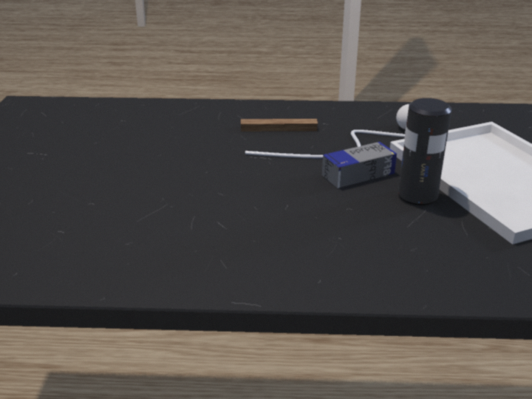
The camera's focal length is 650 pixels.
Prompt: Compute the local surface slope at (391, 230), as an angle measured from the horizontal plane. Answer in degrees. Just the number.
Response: 0

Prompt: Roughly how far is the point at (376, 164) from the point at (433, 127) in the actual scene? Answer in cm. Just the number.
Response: 13.0

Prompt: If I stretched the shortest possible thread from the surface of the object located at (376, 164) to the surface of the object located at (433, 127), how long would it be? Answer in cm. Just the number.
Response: 4.1

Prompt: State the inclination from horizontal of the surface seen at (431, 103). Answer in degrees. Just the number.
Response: 0

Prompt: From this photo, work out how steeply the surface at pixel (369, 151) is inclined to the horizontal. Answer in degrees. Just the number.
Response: 0

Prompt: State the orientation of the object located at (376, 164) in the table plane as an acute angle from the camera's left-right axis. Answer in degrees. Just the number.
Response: 26

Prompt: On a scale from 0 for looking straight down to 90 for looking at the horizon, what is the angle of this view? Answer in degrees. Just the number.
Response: 60

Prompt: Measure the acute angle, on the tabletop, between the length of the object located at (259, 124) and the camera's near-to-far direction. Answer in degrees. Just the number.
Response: 89

